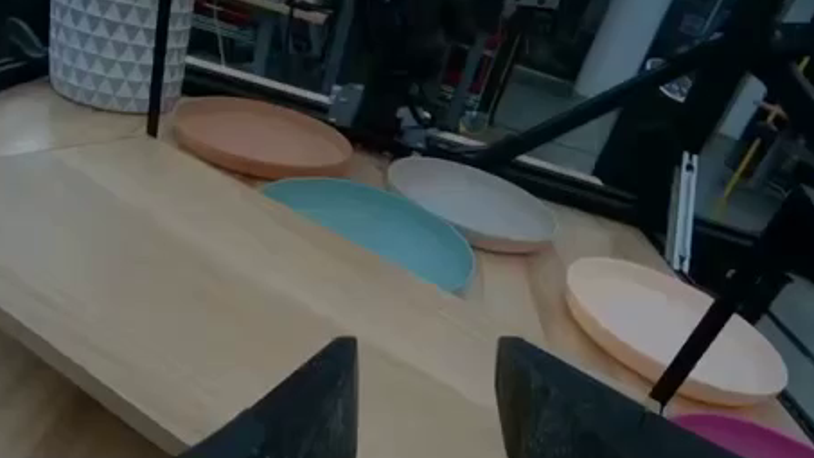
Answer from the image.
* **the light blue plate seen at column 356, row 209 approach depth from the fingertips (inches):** 16.9
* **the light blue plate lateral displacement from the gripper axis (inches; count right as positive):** -1.5
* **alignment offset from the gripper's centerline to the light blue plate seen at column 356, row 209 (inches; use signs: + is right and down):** (-1.5, 3.0)
